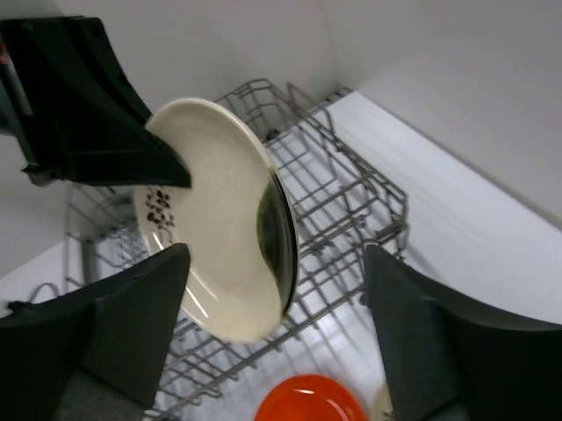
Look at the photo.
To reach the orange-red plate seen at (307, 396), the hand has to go right.
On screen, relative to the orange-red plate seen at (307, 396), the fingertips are higher.
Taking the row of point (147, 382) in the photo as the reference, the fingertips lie above it.
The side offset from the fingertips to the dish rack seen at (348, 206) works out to 4.0 inches to the right.
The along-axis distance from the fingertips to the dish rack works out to 11.5 inches.
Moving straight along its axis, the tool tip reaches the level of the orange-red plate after 0.7 inches.
